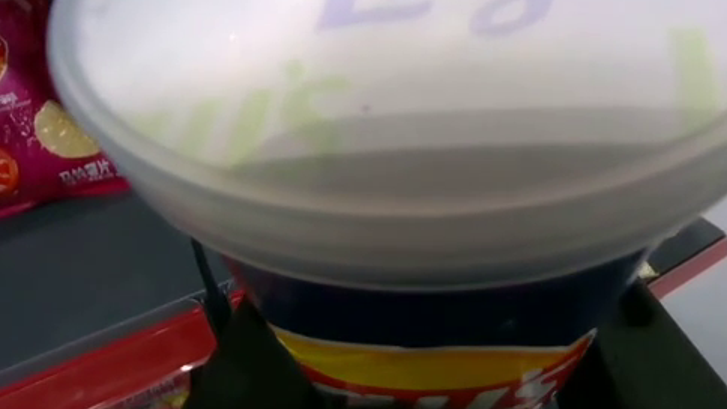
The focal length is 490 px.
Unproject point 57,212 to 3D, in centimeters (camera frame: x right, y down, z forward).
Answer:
(-25.3, 0.7, 42.4)

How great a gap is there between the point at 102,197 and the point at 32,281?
92 mm

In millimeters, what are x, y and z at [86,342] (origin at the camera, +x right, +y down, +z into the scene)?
(-173, 86, 320)

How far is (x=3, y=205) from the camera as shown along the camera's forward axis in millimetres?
410

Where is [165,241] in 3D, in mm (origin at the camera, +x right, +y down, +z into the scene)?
(-149, 28, 383)

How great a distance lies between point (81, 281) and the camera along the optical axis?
360 mm

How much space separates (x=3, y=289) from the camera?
1.197 feet

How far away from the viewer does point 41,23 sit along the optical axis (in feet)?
1.361

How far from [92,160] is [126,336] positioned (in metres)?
0.170

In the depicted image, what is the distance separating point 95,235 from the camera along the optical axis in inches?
15.62

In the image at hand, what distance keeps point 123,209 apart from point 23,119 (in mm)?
98

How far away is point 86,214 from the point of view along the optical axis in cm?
42.0

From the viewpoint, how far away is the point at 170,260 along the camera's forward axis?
36.7 centimetres

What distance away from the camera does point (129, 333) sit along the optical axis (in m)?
0.322

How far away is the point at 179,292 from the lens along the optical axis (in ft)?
1.119
